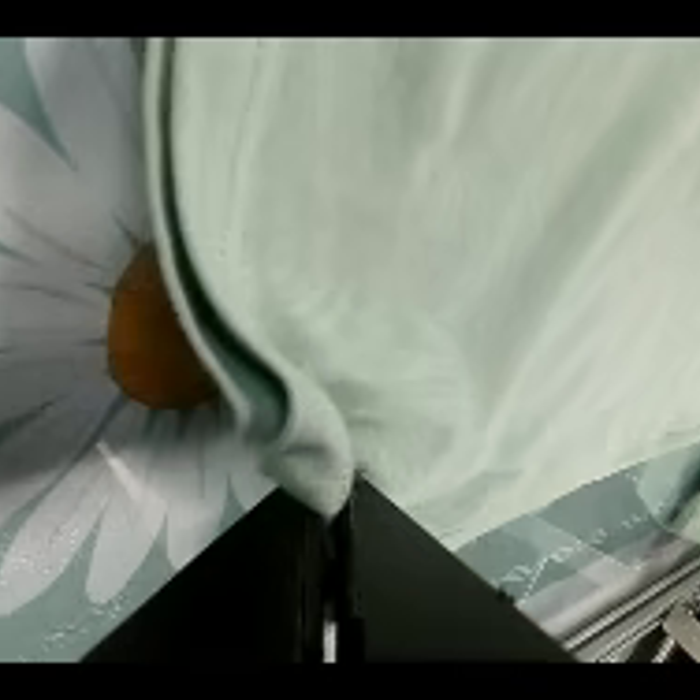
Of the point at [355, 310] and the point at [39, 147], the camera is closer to the point at [39, 147].
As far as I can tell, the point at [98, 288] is five inches from the camera.
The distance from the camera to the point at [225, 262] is six inches.
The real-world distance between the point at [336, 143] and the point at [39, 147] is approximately two inches.
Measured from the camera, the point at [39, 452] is six inches away.
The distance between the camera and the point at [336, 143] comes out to six inches.
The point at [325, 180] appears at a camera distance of six inches.
